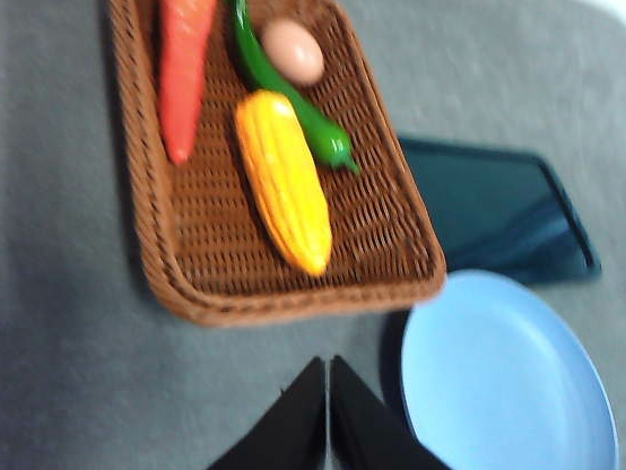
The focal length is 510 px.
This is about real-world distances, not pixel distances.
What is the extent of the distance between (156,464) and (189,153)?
0.192 metres

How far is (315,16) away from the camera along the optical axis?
18.04 inches

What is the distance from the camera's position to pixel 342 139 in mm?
392

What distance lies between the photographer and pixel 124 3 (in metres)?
0.340

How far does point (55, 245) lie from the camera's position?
0.306 m

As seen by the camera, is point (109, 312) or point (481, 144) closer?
point (109, 312)

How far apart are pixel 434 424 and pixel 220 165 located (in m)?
0.237

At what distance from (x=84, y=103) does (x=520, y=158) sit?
444 millimetres

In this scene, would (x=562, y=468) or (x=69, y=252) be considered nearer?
(x=69, y=252)

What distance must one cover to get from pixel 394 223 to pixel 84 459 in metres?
0.240

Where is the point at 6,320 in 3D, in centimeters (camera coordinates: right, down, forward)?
(-16.1, 4.5, 27.5)

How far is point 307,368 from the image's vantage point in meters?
0.113

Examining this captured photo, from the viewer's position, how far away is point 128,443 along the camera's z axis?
27.0cm

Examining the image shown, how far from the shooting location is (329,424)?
0.119 meters

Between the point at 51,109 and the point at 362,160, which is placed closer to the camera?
the point at 51,109

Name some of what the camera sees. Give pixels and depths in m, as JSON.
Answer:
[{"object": "light-blue plate", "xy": [505, 386], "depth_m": 0.398}, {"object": "corn", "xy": [284, 180], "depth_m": 0.333}, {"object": "green pepper", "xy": [322, 133], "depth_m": 0.389}, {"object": "small tan egg-like ball", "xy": [293, 51], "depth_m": 0.421}, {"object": "flat black tray", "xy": [490, 208], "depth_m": 0.505}, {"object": "brown wicker basket", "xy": [139, 191], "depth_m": 0.276}]

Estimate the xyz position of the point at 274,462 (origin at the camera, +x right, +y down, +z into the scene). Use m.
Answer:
(-0.006, 0.034, 0.077)

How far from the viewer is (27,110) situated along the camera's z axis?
0.343m
